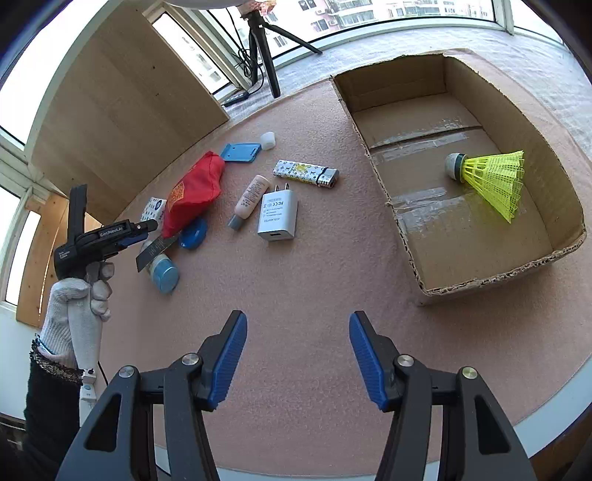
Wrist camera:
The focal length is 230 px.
Query: If a detector's box slid from the yellow shuttlecock onto the white charger plug by mistake, did it slide right or left?
Result: left
Query: Sweeping the yellow shuttlecock away from the white charger plug means moving it which way in the image, right or left?
Result: right
Query: If this were one lens of a stereo pair, which would show the larger disparity between left and right images: the yellow shuttlecock or the white charger plug?
Result: the yellow shuttlecock
Query: Scanning sideways across the image, starting from which edge, right or left, would the cardboard box at x=414, y=111 turn up later?
Result: left
